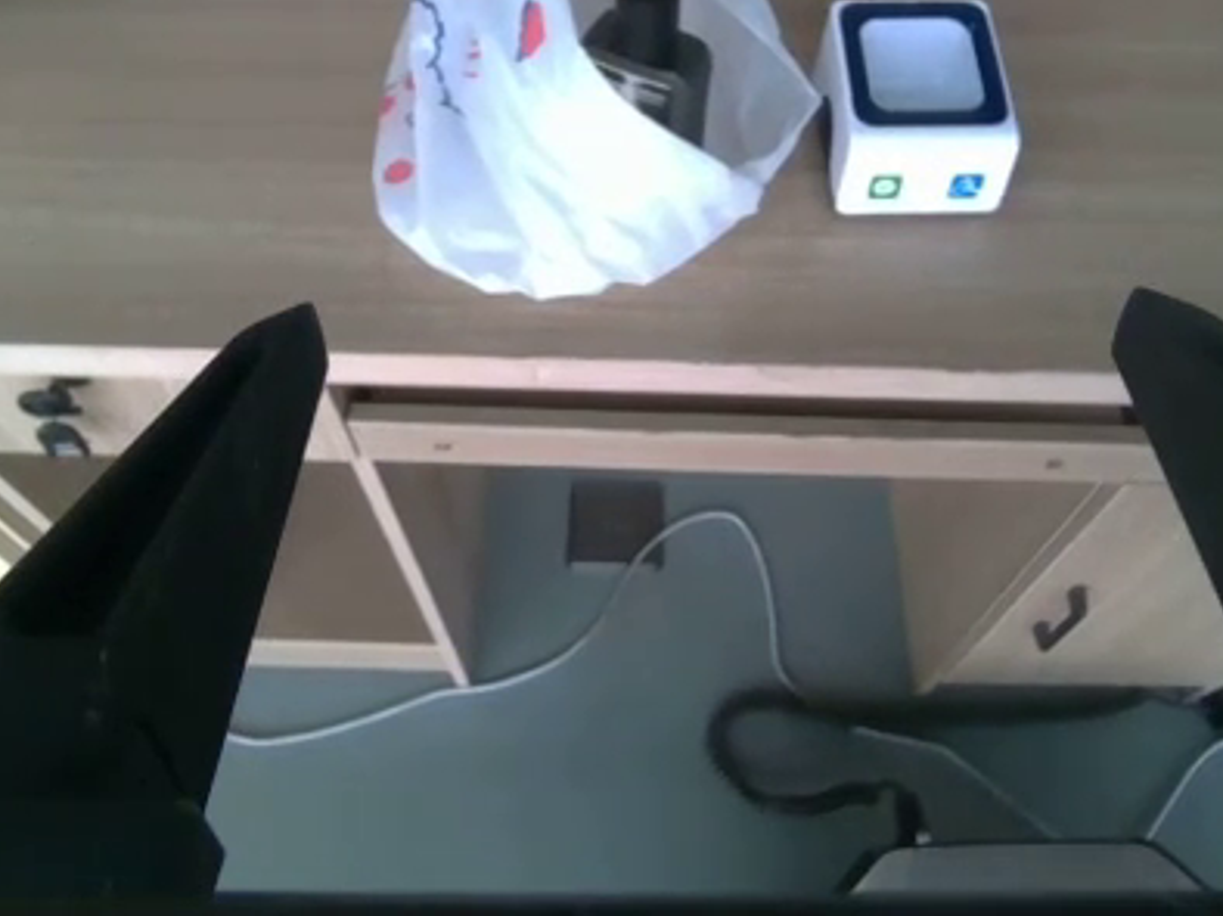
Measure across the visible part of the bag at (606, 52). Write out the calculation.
Actual size ≈ 21.3 cm
Edges: (406, 24), (805, 80)
Size in the image = √((805 − 406)² + (80 − 24)²) = 403 px
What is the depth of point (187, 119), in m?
0.60
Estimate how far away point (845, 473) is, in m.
0.64
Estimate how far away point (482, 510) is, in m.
1.17
